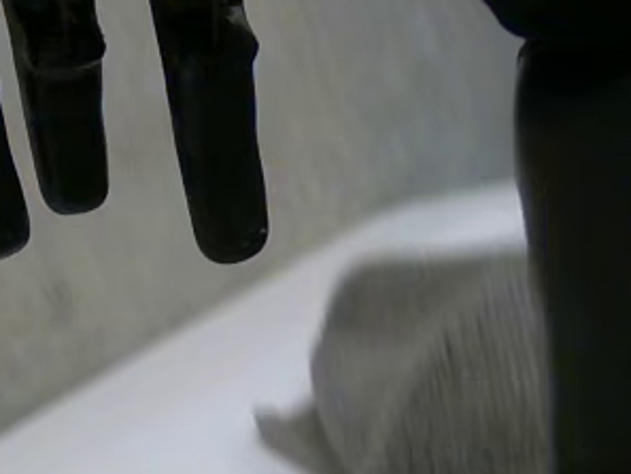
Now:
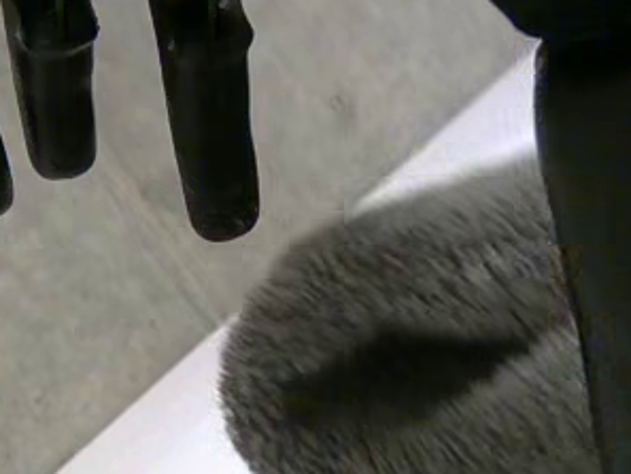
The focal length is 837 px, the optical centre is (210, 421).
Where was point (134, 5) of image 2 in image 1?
out of view
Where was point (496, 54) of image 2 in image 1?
[230, 277]
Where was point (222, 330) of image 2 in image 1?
out of view
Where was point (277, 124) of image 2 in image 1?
out of view
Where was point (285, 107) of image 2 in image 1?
out of view
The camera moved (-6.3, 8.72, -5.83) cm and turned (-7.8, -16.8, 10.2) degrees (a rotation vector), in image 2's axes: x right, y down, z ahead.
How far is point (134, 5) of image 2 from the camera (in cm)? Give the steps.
In image 1: out of view, so can't triangulate
Depth by eye ≈ 63.8 cm
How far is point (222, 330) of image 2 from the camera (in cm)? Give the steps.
In image 1: out of view, so can't triangulate
Depth by eye ≈ 67.1 cm
